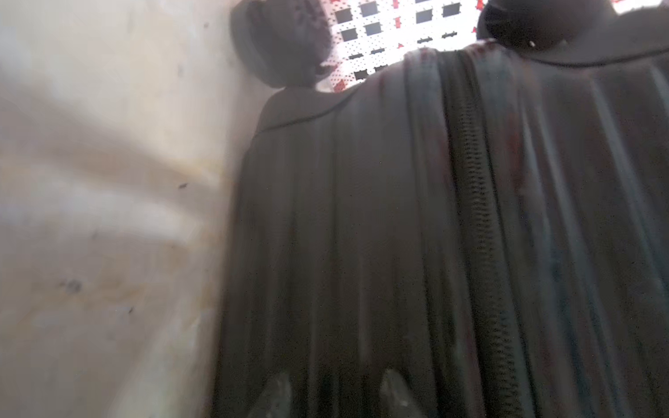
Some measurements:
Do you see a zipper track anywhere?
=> yes
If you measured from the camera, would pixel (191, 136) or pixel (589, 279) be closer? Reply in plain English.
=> Pixel (589, 279) is nearer the lens.
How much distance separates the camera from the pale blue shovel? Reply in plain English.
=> I can't answer that: there isn't a pale blue shovel in the photo.
